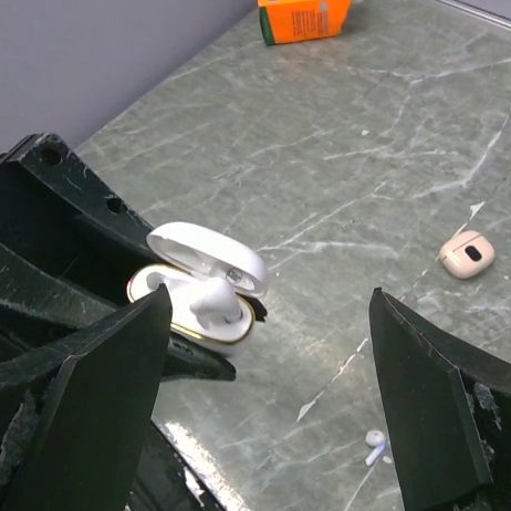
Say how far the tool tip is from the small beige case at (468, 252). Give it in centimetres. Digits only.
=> 36.8
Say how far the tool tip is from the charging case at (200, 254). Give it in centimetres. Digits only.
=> 3.9
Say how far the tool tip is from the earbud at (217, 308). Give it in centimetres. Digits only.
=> 2.5
